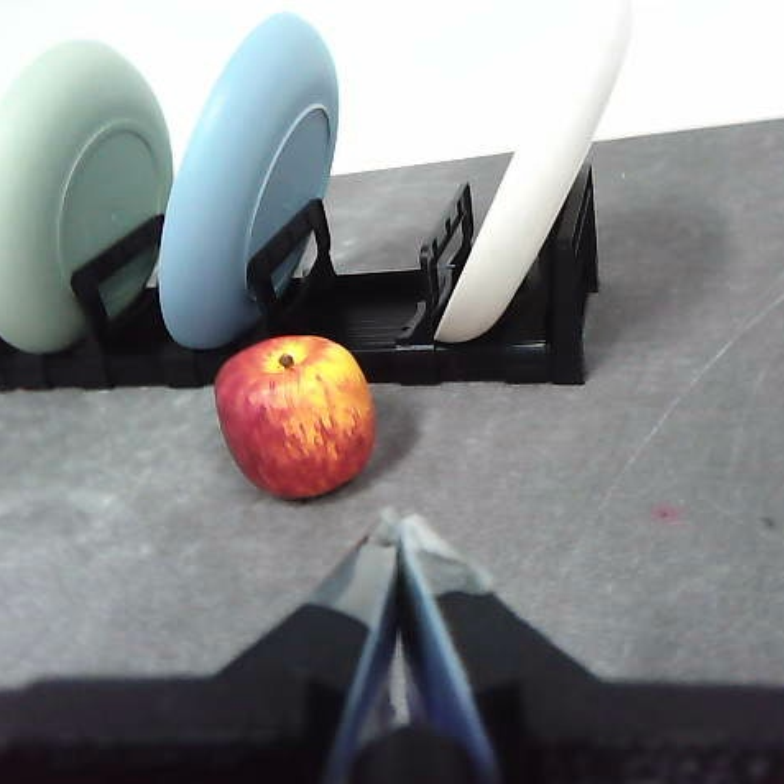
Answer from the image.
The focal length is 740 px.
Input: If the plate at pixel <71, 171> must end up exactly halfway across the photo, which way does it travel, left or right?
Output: Right.
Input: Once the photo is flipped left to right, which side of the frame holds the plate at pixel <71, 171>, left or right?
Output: Right.
